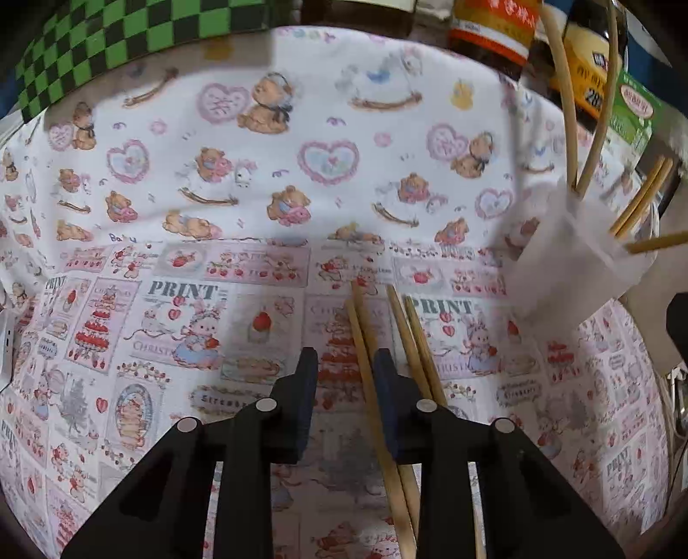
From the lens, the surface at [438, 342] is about 15 cm away.
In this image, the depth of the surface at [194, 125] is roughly 11 cm.
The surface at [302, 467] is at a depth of 10 cm.
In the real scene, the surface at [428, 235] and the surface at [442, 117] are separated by 10 cm, point to point.
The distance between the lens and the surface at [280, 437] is 7 cm.
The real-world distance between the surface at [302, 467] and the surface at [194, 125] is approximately 19 cm.
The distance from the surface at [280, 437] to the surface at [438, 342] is 12 cm.
